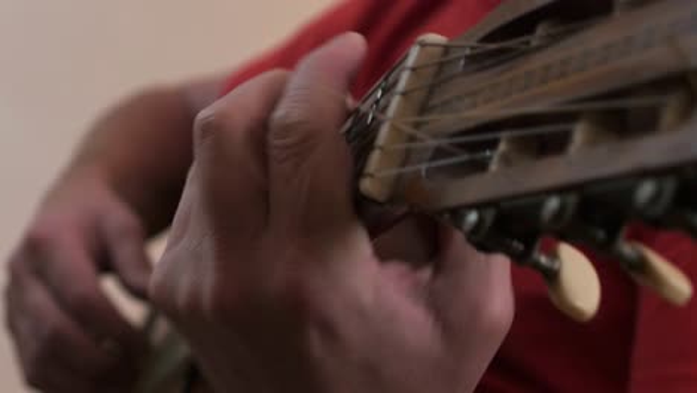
Prompt: Give the depth of the tuning peg located at x=571, y=282 relative to the camera. (in mm) Reply in plain English.
Response: 375 millimetres.

Prompt: Tell me the distance from the viewpoint to the surface at x=337, y=231. (in mm) Reply in plain English.
Response: 399 millimetres from the camera.

Prompt: Distance of the surface at x=329, y=78 from the lens, in mm? Reply in plain English.
Response: I'd estimate 428 millimetres.

Prompt: Tell me the distance between the camera and the surface at x=186, y=255. (in mm) Reply in plain English.
Response: It's about 439 millimetres away.

Prompt: The surface at x=329, y=78 and the tuning peg located at x=571, y=282: distance, in mm? Reply in plain English.
Response: About 105 millimetres, straight-line.

Prompt: What's the depth to the surface at x=368, y=213, in mm? Reply in plain English.
Response: Approximately 406 millimetres.

